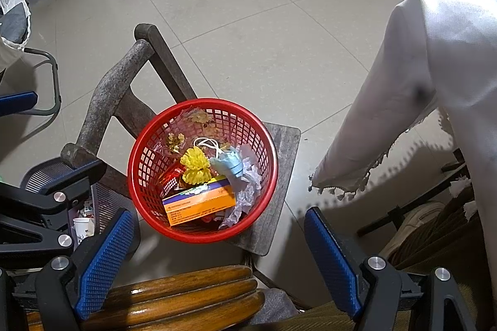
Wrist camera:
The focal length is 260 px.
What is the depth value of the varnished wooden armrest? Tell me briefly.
Seen from the camera, the varnished wooden armrest lies at a depth of 111 mm.
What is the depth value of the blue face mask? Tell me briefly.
Seen from the camera, the blue face mask lies at a depth of 318 mm.
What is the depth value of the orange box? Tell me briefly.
Seen from the camera, the orange box lies at a depth of 332 mm.
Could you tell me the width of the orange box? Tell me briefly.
The true width of the orange box is 42 mm.
